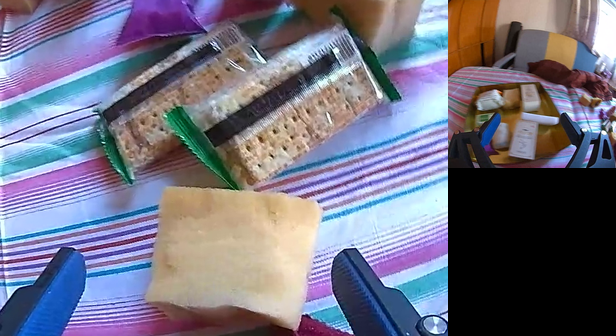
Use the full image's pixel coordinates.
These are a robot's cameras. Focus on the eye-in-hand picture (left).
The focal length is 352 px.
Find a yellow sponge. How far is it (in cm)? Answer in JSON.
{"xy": [232, 257], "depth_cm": 13.6}
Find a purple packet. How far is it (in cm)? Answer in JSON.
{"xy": [160, 8], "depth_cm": 19.8}
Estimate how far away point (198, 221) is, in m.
0.152
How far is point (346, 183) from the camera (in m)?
0.172
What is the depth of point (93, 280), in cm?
18.8
